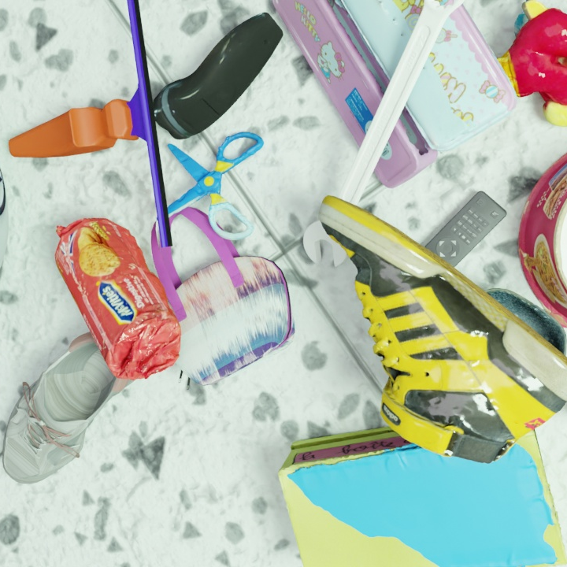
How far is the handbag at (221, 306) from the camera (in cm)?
69.3
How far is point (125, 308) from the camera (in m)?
0.644
